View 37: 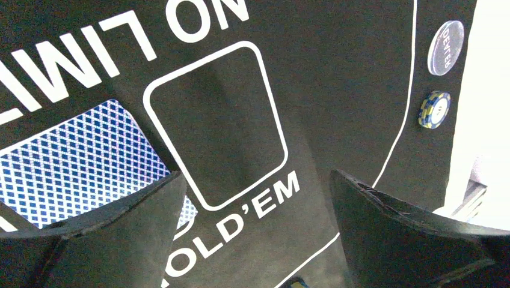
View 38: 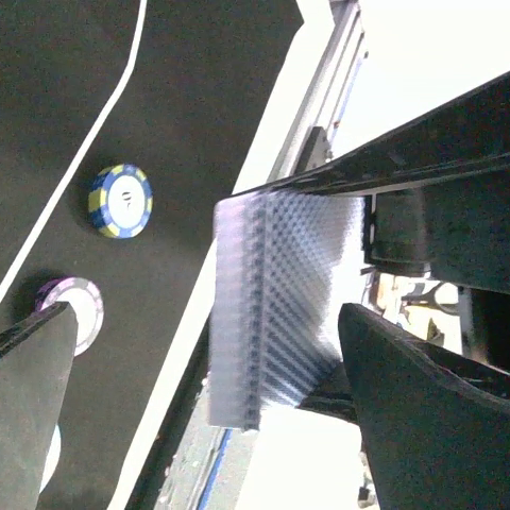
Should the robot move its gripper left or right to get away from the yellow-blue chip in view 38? Right.
